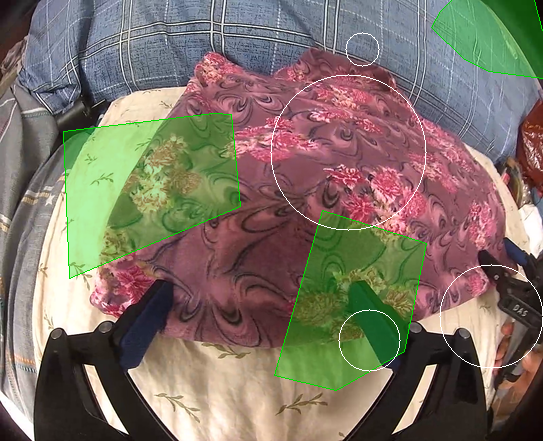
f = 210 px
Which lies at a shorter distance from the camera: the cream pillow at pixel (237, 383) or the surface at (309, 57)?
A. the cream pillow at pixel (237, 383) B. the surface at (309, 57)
A
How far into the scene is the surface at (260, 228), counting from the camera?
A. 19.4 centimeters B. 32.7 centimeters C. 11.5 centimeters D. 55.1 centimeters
C
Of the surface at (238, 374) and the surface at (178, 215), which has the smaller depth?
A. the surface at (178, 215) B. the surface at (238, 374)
B
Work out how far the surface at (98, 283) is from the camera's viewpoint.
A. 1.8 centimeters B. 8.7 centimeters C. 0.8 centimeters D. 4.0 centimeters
B
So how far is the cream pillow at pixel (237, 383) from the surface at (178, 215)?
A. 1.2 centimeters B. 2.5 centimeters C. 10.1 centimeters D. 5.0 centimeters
C
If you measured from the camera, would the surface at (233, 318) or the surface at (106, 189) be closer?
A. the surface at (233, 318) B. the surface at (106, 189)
A
